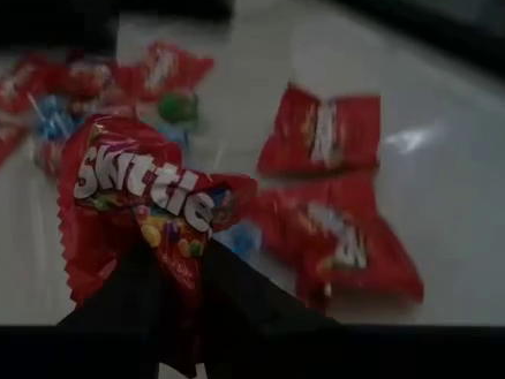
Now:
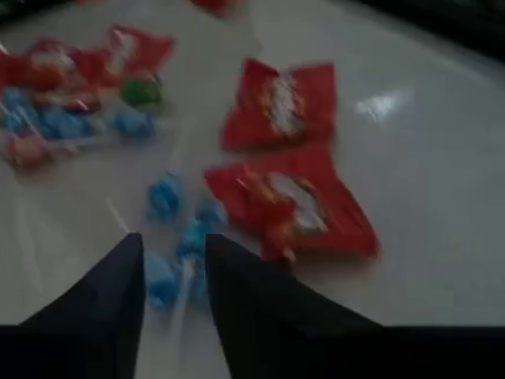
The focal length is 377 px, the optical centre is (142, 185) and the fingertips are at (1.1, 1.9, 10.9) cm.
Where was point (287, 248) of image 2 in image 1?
[327, 283]
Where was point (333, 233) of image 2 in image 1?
[375, 271]
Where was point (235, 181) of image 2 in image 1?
[272, 208]
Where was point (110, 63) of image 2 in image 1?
[149, 79]
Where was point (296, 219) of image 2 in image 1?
[335, 254]
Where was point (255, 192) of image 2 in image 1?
[292, 221]
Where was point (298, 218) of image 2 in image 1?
[337, 252]
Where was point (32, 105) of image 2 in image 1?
[69, 113]
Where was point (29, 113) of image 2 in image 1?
[65, 121]
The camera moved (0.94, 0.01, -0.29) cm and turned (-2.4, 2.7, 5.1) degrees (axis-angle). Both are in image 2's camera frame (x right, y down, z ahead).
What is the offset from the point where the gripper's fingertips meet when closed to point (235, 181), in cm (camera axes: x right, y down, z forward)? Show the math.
Match in image 1: (272, 208)
Lens distortion: small
Corrected for the turn = (272, 208) rotated by (2.4, -2.7, -5.1) degrees = (253, 181)
Shift in x = 253 - 235 = 18 px
Pixels from centre = 253 - 142 = 111 px
Depth = (focal length * move right - pixels from centre * move ahead) / shift = (377 * 0.94 - 111 * (-0.29)) / 18 = (354.38 - (-32.19)) / 18 = 386.57 / 18 = 21.5 cm
Right of the camera = (x - centre x) * depth / focal length = (235 - 142) * 21.5 / 377 = 5.3 cm
Down from the camera = (y - centre y) * depth / focal length = (181 - 185) * 21.5 / 377 = -0.2 cm
Offset = (right, down, depth) - fingertips = (5.3, -0.2, 21.5) - (1.1, 1.9, 10.9) = (4.2, -2.1, 10.6) cm
Between the fingers? no
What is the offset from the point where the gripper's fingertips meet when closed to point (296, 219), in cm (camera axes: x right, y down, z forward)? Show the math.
Match in image 1: (335, 254)
Lens distortion: small
Corrected for the turn = (335, 254) rotated by (2.4, -2.7, -5.1) degrees = (317, 220)
Shift in x = 317 - 296 = 21 px
Pixels from centre = 317 - 142 = 175 px
Depth = (focal length * move right - pixels from centre * move ahead) / shift = (377 * 0.94 - 175 * (-0.29)) / 21 = (354.38 - (-50.75)) / 21 = 405.13 / 21 = 19.3 cm
Right of the camera = (x - centre x) * depth / focal length = (296 - 142) * 19.3 / 377 = 7.9 cm
Down from the camera = (y - centre y) * depth / focal length = (219 - 185) * 19.3 / 377 = 1.7 cm
Offset = (right, down, depth) - fingertips = (7.9, 1.7, 19.3) - (1.1, 1.9, 10.9) = (6.8, -0.2, 8.4) cm
Between the fingers? no
